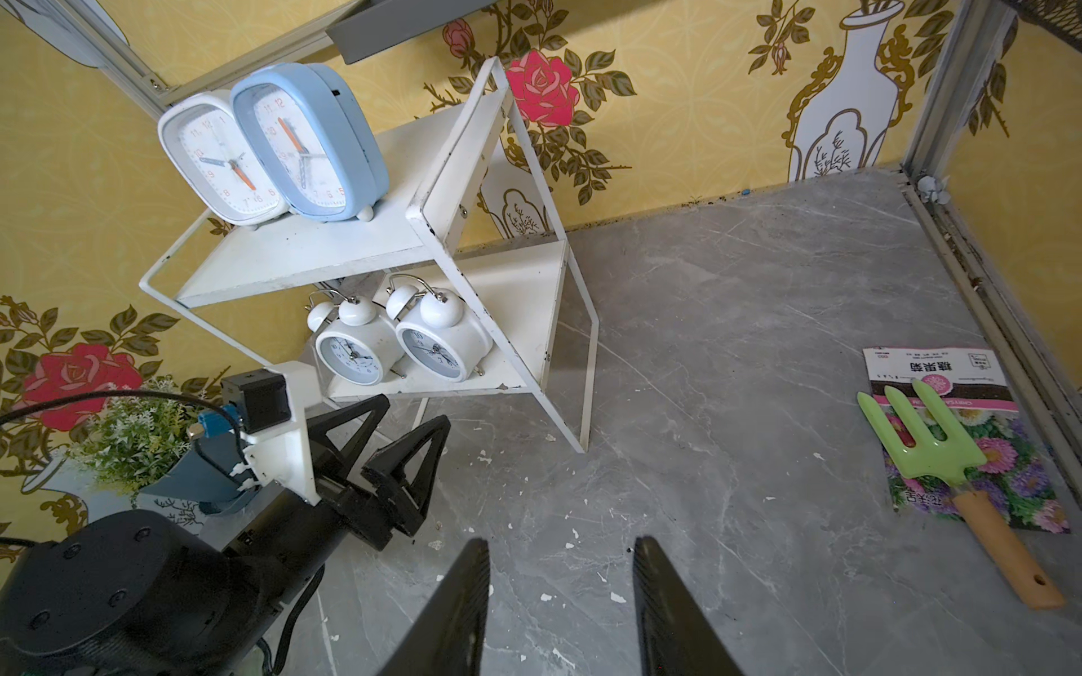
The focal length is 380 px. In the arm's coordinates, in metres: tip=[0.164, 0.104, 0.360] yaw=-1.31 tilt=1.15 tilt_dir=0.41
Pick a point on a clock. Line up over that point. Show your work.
Clock: pixel (302, 120)
Spot straight below the gripper: (680, 632)
Gap right in the image ≈ -0.165 m
Gap up in the image ≈ 0.247 m
Image right, in the arm's axes = (cos(yaw), sin(yaw)) = (cos(-1.31), sin(-1.31)) = (0.258, -0.966)
Image up, in the arm's axes = (-sin(yaw), cos(yaw)) = (0.966, 0.258)
Move = gap right × image right + gap up × image up = -0.165 × (0.258, -0.966) + 0.247 × (0.966, 0.258) = (0.196, 0.223) m
Goal = tip + move = (0.164, 0.104) + (0.196, 0.223) = (0.360, 0.327) m
Distance to move = √(0.196² + 0.223²) = 0.297 m
Lined up to begin with (within 0.02 m)? 0.297 ≥ 0.02, so no
